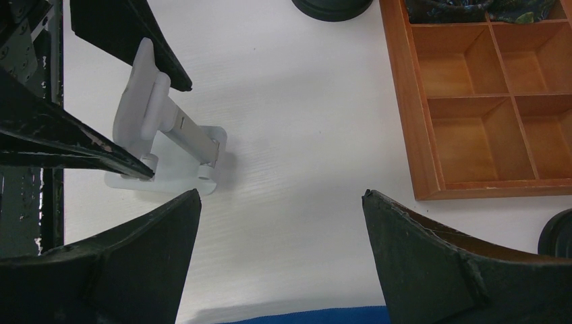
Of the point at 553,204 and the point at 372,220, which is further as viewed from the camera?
the point at 553,204

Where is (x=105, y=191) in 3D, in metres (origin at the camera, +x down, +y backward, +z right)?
(0.029, -0.296, -0.183)

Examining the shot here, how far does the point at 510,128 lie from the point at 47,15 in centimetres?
37.5

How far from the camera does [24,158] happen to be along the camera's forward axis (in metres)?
0.15

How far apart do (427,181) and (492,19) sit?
0.624 ft

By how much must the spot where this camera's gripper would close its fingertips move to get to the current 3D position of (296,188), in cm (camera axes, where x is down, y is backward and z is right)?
(0.9, -14.7, 1.4)

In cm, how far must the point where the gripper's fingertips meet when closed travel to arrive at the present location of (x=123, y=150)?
9.0

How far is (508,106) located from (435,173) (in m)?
0.11

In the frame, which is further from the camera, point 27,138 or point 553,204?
point 553,204

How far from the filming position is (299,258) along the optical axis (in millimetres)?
276

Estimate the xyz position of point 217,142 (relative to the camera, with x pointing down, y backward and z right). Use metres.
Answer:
(-0.017, -0.250, -0.057)

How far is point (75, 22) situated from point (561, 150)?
443mm

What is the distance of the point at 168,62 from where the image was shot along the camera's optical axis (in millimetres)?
189

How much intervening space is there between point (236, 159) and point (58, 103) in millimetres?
218

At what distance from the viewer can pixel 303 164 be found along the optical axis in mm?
304

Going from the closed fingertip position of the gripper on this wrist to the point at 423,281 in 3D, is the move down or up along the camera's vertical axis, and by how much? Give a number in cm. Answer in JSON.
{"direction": "down", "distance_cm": 1.8}

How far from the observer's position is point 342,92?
330mm

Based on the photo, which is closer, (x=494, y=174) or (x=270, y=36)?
(x=494, y=174)

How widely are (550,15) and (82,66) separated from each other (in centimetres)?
52.6

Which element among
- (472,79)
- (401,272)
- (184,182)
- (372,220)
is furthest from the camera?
(472,79)

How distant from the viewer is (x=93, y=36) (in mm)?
182

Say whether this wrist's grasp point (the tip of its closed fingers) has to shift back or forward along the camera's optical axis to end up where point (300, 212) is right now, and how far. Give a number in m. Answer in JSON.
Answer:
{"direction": "forward", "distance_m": 0.140}

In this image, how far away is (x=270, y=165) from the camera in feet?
1.00

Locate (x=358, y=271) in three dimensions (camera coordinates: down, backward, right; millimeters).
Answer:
(102, -272, 69)

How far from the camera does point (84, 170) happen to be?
30.3 cm

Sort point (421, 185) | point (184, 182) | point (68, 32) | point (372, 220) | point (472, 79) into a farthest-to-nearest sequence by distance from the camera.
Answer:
point (68, 32) → point (472, 79) → point (421, 185) → point (184, 182) → point (372, 220)

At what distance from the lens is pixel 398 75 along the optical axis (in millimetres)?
321
